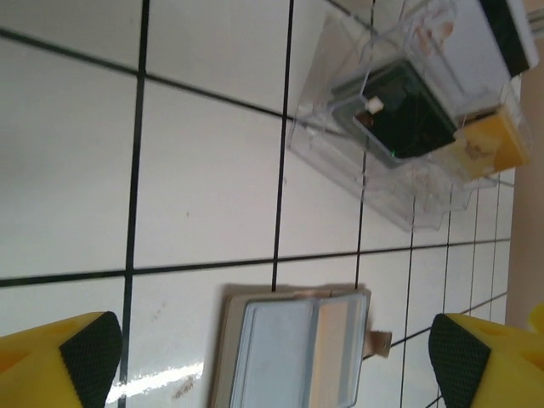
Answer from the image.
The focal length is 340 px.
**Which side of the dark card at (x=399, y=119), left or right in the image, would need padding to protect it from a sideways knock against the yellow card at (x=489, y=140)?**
Right.

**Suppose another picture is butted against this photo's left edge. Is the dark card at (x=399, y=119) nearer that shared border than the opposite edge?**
No.

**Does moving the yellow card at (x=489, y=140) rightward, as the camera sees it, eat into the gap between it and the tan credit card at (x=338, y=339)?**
No.

